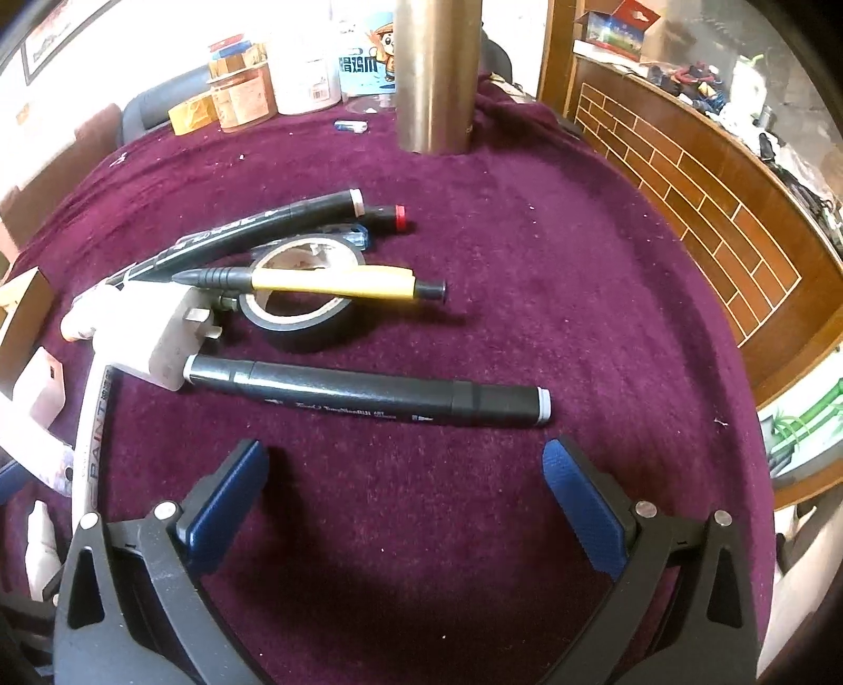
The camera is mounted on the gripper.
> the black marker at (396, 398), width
A gripper closing on the black marker at (396, 398) needs an opening of about 1.5 cm.
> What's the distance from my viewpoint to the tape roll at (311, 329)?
The z-distance from the camera to the tape roll at (311, 329) is 11.9 cm.
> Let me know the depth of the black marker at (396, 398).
The distance between the camera and the black marker at (396, 398) comes out to 10.6 cm.
